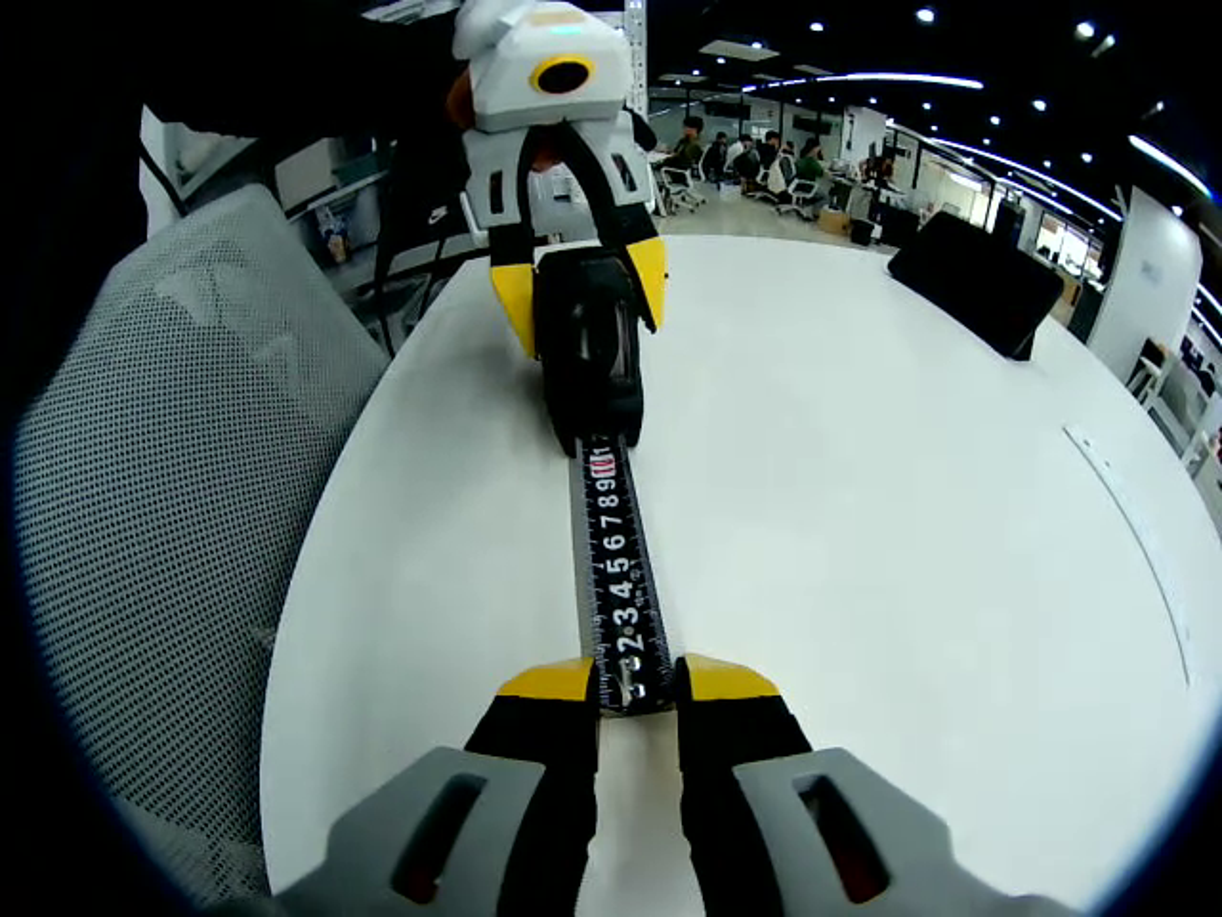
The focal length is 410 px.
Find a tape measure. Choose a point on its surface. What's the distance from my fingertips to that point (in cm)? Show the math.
Where the fingertips would meet: at (636, 654), depth ≈ 12.5 cm
Tape measure: at (634, 663), depth ≈ 11.1 cm
Ahead = object depth − fingertip depth = 11.1 − 12.5 = -1.4 cm
Right of the fingertips ≈ -0.1 cm
Down from the fingertips ≈ -0.4 cm
Straight-line distance = √(ahead² + right² + down²) = √((-1.4)² + (-0.1)² + (-0.4)²) = 1.5 cm
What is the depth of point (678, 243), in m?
0.457
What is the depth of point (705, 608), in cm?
13.8
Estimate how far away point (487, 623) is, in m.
0.135
